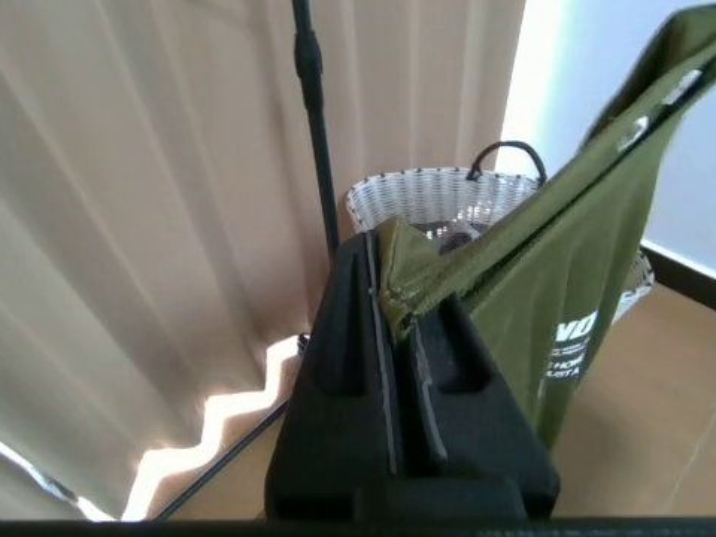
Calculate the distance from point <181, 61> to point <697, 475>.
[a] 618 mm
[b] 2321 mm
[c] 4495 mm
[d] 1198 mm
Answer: [d]
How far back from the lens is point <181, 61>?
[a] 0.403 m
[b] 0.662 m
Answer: [b]
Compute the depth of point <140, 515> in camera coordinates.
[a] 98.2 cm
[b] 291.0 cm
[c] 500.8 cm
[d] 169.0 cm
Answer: [a]
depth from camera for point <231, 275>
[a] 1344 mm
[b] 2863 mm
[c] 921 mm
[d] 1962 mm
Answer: [c]
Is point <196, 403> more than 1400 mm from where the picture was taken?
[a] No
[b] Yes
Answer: [a]
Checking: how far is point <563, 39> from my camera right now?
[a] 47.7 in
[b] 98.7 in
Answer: [a]
